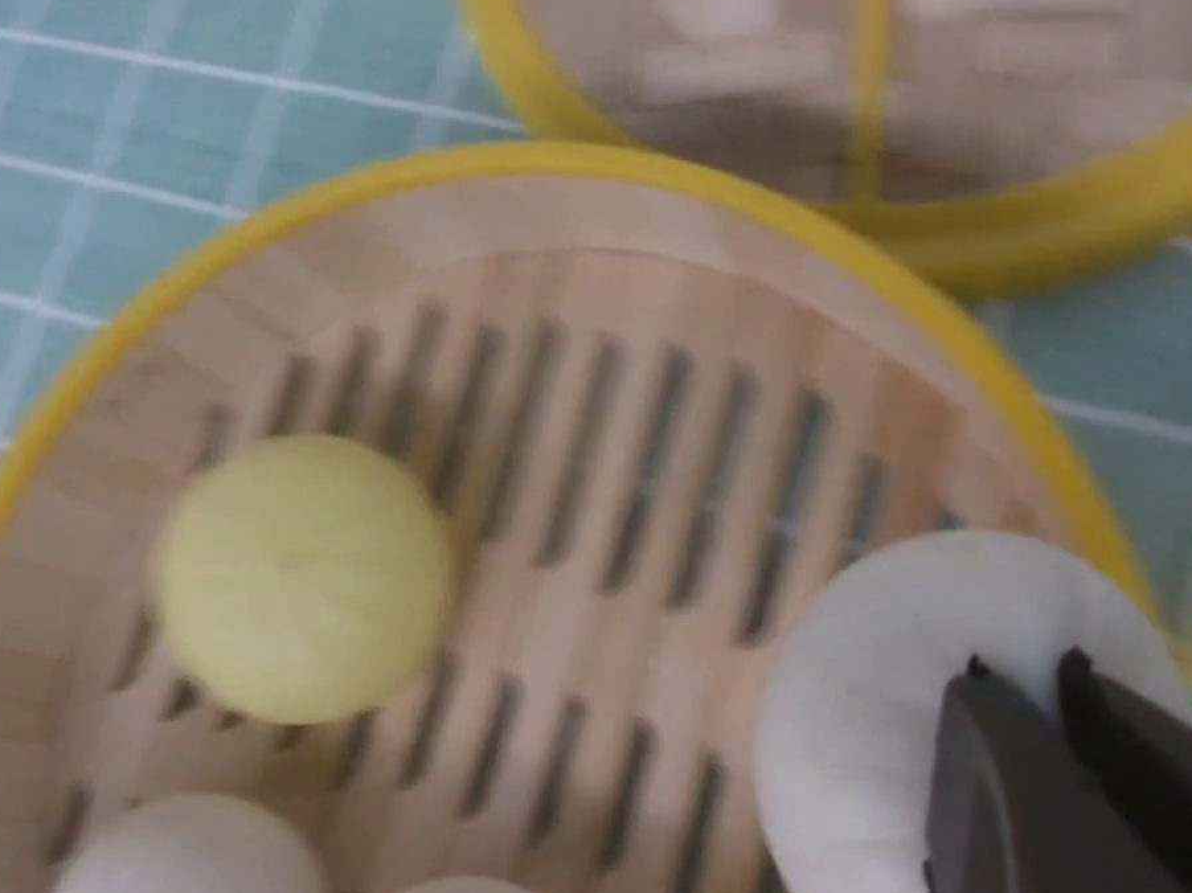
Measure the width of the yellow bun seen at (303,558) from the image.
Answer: 5.4 cm
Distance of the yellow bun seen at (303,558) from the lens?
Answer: 21.5 cm
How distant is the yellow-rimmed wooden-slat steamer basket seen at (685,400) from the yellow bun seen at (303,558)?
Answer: 7.9 cm
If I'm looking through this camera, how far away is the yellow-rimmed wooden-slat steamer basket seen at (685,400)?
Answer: 23.5 cm
